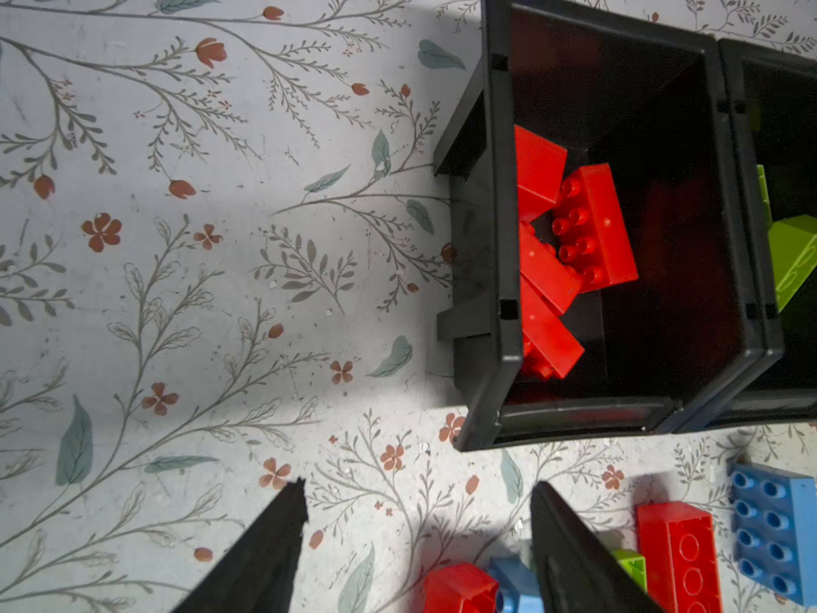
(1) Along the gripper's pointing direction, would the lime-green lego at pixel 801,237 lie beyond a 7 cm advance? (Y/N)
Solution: Y
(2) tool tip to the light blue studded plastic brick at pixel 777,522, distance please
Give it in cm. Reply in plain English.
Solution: 24.7 cm, roughly.
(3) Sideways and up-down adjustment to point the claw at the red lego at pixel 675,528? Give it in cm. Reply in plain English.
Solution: Correction is 14.5 cm to the right and 10.2 cm down.
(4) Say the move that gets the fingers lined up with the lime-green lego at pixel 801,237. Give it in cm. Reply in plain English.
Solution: I'd say 21.2 cm to the right and 3.5 cm up.
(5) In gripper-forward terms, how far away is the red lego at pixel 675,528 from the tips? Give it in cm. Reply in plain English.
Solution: Approx. 5.6 cm.
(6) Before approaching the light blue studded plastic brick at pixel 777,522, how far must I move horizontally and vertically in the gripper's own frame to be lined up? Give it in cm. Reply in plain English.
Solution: The alignment correction needed for the light blue studded plastic brick at pixel 777,522 in the gripper's frame is 21.3 cm to the right and 10.8 cm down.
